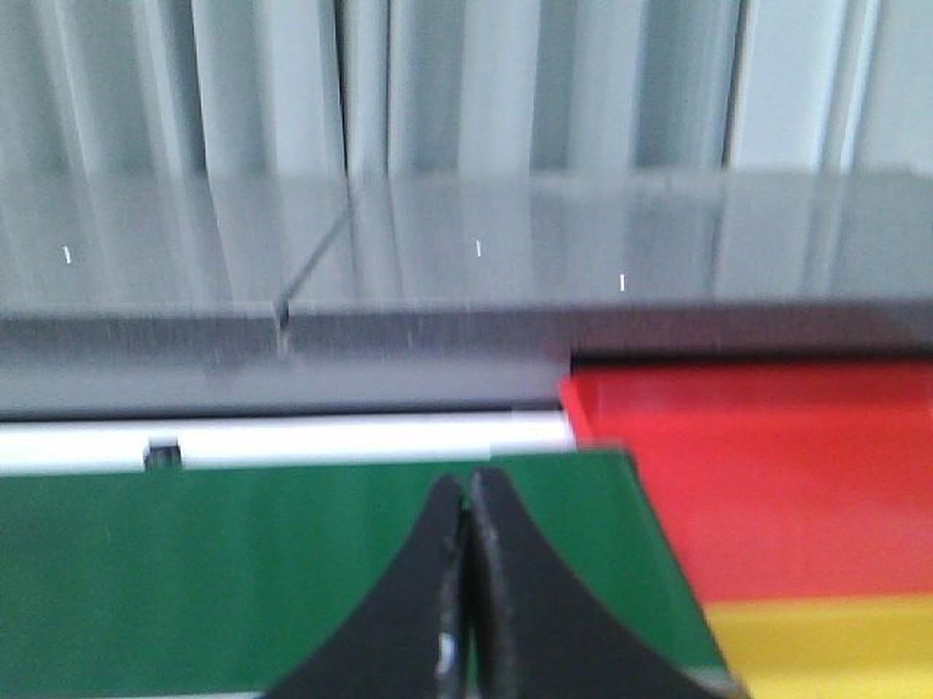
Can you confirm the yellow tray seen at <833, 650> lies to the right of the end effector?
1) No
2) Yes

2) Yes

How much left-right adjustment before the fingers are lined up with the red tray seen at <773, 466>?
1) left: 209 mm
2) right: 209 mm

2) right: 209 mm

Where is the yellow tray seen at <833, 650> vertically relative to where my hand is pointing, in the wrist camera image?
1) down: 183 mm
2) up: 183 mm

1) down: 183 mm

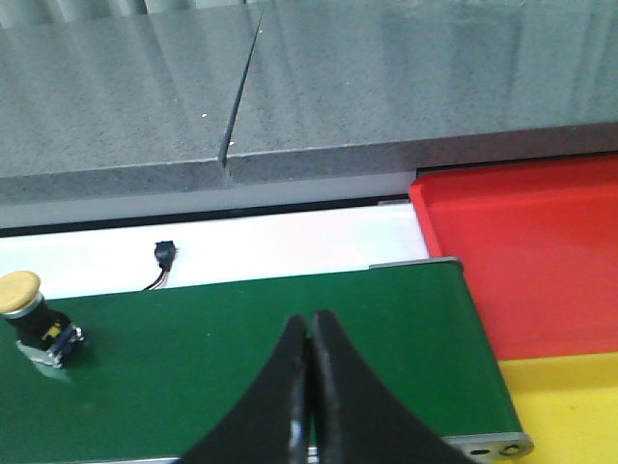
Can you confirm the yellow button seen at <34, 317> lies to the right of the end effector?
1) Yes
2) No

2) No

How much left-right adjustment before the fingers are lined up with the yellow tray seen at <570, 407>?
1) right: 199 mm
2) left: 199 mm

1) right: 199 mm

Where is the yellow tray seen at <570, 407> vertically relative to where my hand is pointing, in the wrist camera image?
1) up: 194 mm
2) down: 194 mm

2) down: 194 mm

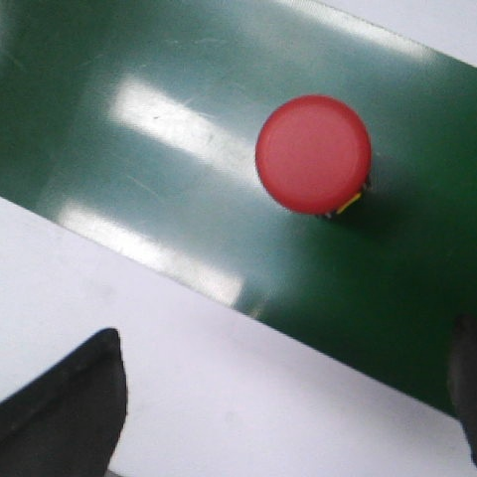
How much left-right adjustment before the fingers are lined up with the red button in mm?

right: 5 mm

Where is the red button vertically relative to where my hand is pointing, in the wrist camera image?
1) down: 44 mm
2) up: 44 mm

2) up: 44 mm

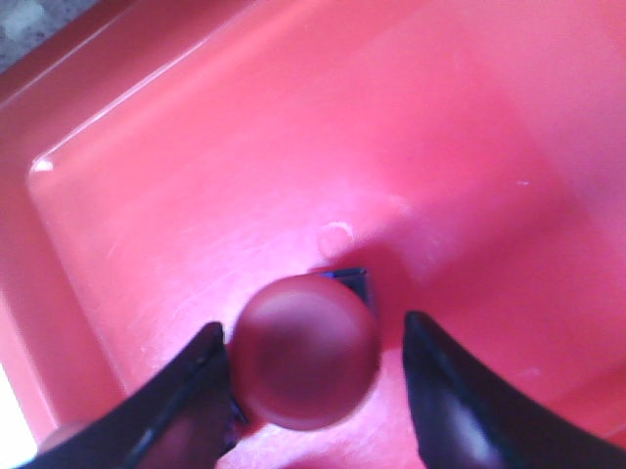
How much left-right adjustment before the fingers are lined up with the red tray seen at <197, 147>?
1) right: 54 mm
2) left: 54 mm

2) left: 54 mm

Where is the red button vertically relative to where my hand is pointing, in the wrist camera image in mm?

up: 1 mm

